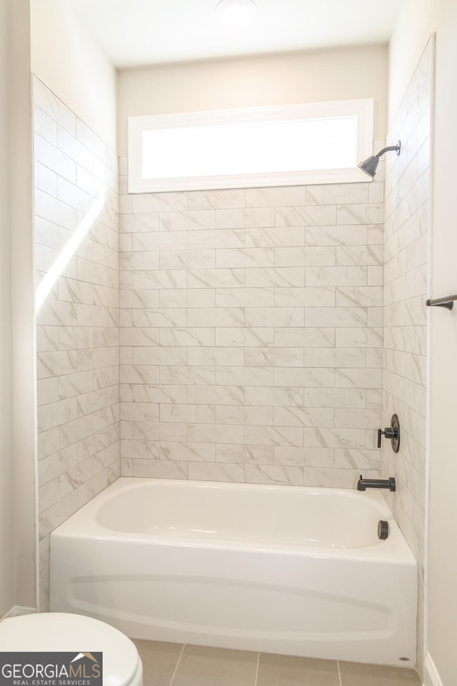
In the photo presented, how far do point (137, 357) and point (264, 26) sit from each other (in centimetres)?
195

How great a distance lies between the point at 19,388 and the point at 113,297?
93 centimetres

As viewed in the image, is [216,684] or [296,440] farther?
[296,440]

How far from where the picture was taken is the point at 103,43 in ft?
8.51

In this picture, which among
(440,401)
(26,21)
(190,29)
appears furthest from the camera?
(190,29)

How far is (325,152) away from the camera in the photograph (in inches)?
107

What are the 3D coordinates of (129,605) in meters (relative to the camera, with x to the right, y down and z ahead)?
(-0.44, 1.17, 2.08)

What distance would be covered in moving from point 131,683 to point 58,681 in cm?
20

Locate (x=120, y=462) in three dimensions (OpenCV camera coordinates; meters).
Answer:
(-0.68, 0.75, 2.95)

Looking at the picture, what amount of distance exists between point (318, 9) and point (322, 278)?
1335 millimetres

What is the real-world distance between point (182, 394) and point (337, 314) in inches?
41.0

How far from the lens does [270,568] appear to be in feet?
6.46

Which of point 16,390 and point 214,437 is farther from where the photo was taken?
point 214,437

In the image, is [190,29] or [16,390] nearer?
[16,390]

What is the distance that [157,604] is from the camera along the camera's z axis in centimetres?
205

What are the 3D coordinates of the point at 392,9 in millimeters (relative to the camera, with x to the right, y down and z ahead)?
(810, -1645, 2314)

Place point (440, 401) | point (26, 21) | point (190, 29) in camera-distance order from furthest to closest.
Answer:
point (190, 29)
point (26, 21)
point (440, 401)

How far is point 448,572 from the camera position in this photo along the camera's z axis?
1.51m

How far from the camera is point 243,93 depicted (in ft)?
9.00

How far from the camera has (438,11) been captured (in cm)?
167

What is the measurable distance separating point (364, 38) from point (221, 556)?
273 centimetres

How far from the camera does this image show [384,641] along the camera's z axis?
1.91 metres

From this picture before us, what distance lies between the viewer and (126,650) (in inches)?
51.1
